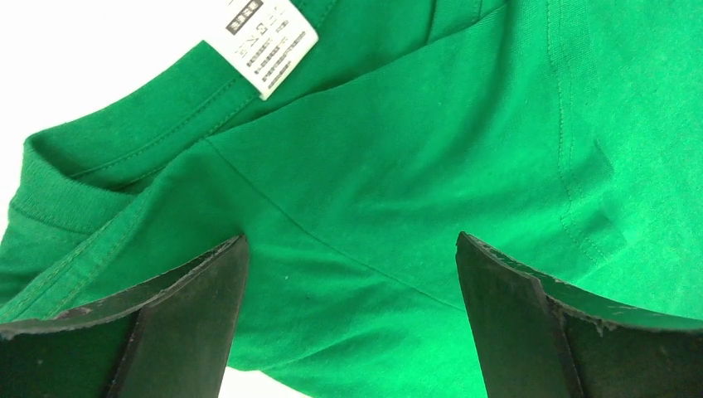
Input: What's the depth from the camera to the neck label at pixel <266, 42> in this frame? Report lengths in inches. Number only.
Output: 4.9
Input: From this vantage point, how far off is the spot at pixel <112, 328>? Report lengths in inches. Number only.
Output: 2.6
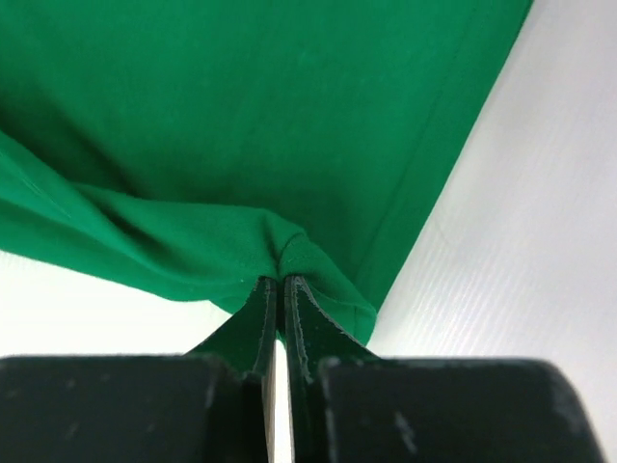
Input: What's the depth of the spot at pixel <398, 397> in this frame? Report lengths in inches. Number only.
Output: 1.3
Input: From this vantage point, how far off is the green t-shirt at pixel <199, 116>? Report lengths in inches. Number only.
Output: 7.6
